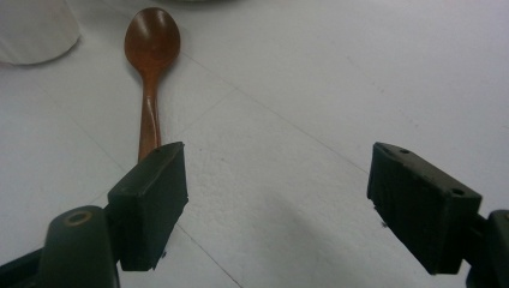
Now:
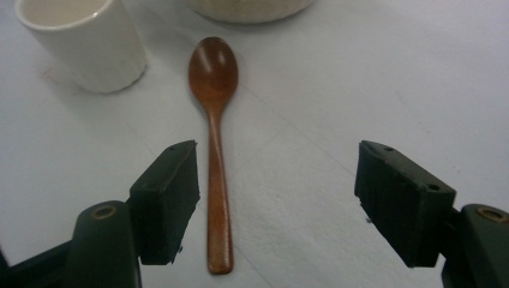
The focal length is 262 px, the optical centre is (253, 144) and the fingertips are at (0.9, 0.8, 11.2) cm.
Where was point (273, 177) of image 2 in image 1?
[217, 140]
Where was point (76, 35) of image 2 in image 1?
out of view
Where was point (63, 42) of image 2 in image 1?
out of view
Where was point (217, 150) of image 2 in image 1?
[152, 115]
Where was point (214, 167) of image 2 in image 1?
[146, 130]
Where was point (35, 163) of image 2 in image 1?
out of view
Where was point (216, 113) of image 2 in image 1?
[154, 80]
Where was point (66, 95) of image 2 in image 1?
out of view
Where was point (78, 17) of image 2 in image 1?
out of view
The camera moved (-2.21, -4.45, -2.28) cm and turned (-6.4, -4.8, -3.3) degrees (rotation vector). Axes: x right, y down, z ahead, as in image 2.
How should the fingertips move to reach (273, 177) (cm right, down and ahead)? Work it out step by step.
In image 1: (217, 140)
Lens distortion: small
Corrected for the turn = (217, 140) rotated by (6.4, 4.8, 3.3) degrees = (240, 109)
Disparity in y = 109 - 177 = -68 px
Pixels from centre = 109 - 144 = -35 px
Depth = (focal length · move down - pixels from centre · move ahead) / disparity = (262 · (-4.45) - (-35) · (-2.28)) / (-68) = (-1165.9 - 79.8) / (-68) = -1245.7 / (-68) = 18.3 cm
Right of the camera = (x - centre x) · depth / focal length = (273 - 253) · 18.3 / 262 = 1.4 cm
Down from the camera = (y - centre y) · depth / focal length = (177 - 144) · 18.3 / 262 = 2.3 cm
From the fingertips = (right, down, depth) - fingertips = (1.4, 2.3, 18.3) - (0.9, 0.8, 11.2) = (0.5, 1.5, 7.1) cm
Between the fingers? no
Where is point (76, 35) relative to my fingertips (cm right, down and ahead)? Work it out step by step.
In image 1: out of view, so can't triangulate
Depth by eye ≈ 16.4 cm
Right of the camera = (x - centre x) · depth / focal length = (76 - 253) · 16.4 / 262 = -11.1 cm
Down from the camera = (y - centre y) · depth / focal length = (35 - 144) · 16.4 / 262 = -6.8 cm
From the fingertips = (right, down, depth) - fingertips = (-11.1, -6.8, 16.4) - (0.9, 0.8, 11.2) = (-12.0, -7.6, 5.2) cm
Between the fingers? no
